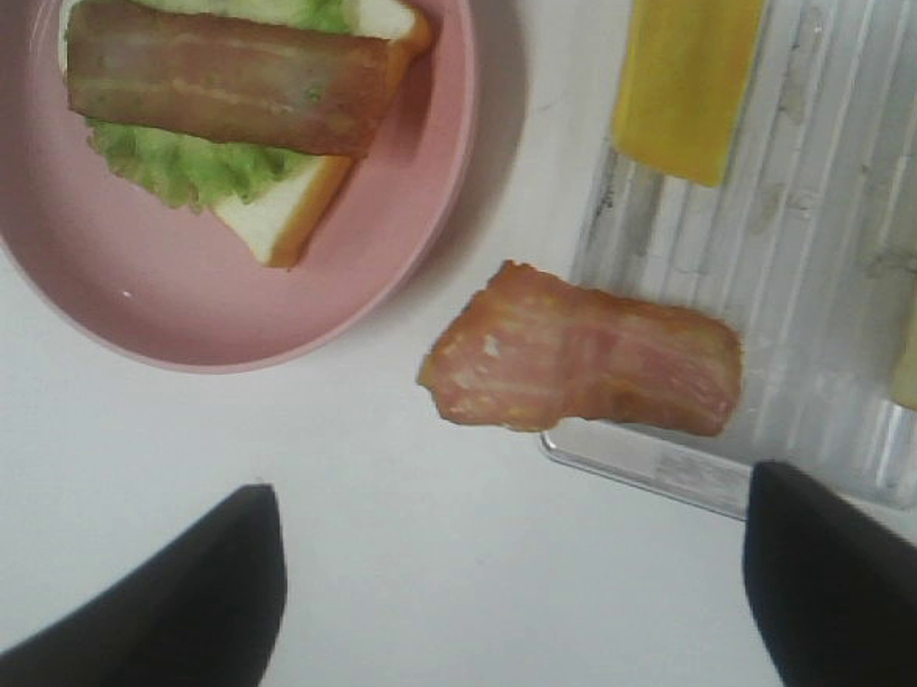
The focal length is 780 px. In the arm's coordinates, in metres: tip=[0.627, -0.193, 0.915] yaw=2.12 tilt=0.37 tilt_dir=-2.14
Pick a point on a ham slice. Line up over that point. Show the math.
Ham slice: pixel (539, 350)
Spot straight below the gripper: (556, 418)
Offset right in the picture ≈ -0.005 m
Offset up in the picture ≈ 0.021 m
Picture right, in the arm's axes = (cos(yaw), sin(yaw)) = (cos(2.12), sin(2.12)) = (-0.522, 0.853)
Picture up, in the arm's axes = (-sin(yaw), cos(yaw)) = (-0.853, -0.522)
Move = offset right · picture right + offset up · picture up = -0.005 · (-0.522, 0.853) + 0.021 · (-0.853, -0.522) = (-0.015, -0.015) m
Target = tip + move = (0.627, -0.193) + (-0.015, -0.015) = (0.612, -0.208) m
Distance to move = √((-0.015)² + (-0.015)²) = 0.021 m
Lined up before moving (within 0.02 m)? 0.021 ≥ 0.02, so no
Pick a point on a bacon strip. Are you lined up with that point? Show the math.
Bacon strip: pixel (210, 77)
Spot straight below the gripper: (556, 418)
Offset right in the picture ≈ -0.125 m
Offset up in the picture ≈ 0.113 m
Picture right, in the arm's axes = (cos(yaw), sin(yaw)) = (cos(2.12), sin(2.12)) = (-0.522, 0.853)
Picture up, in the arm's axes = (-sin(yaw), cos(yaw)) = (-0.853, -0.522)
Move = offset right · picture right + offset up · picture up = -0.125 · (-0.522, 0.853) + 0.113 · (-0.853, -0.522) = (-0.031, -0.166) m
Target = tip + move = (0.627, -0.193) + (-0.031, -0.166) = (0.596, -0.359) m
Distance to move = √((-0.031)² + (-0.166)²) = 0.169 m
Lined up (within 0.02 m)? 0.169 ≥ 0.02, so no
